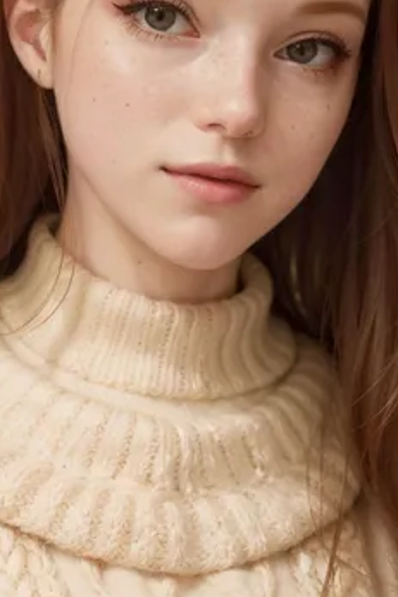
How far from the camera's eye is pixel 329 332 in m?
1.38

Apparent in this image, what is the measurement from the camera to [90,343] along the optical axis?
1.16 meters

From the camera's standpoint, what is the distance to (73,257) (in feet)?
3.95

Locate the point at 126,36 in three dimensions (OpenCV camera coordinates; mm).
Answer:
(-50, -182, 1077)

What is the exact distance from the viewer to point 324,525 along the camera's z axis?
1.20 m

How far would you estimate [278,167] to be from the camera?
1.11 meters

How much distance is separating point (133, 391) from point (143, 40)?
0.26 metres

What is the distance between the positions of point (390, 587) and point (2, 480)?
1.06 feet

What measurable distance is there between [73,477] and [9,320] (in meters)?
0.15

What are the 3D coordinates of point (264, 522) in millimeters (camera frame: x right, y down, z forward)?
(48, 164, 1154)

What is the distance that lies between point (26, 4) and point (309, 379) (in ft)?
1.25

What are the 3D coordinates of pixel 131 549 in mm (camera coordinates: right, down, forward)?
(-47, 174, 1093)

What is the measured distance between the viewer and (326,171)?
1340mm

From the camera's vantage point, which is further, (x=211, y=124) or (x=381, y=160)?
(x=381, y=160)

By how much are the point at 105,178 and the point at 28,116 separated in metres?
0.15

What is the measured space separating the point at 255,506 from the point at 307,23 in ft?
1.17

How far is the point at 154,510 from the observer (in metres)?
1.11

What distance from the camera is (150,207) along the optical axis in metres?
1.10

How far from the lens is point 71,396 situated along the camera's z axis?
3.74 ft

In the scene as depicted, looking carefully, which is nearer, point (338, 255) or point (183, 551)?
point (183, 551)
